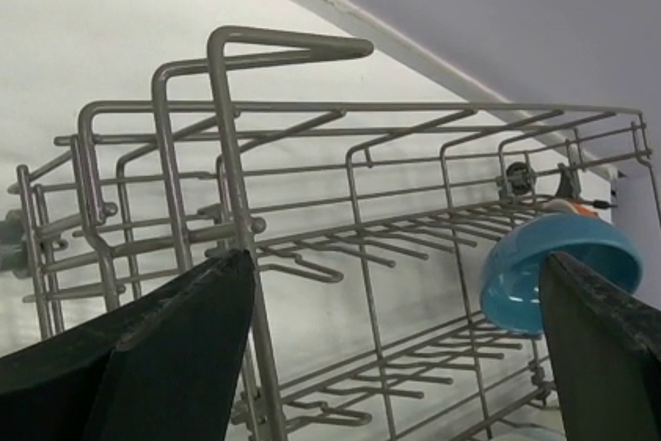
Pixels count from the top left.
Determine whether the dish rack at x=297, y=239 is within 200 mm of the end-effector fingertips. no
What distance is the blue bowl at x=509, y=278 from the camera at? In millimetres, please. 430
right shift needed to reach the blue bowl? yes
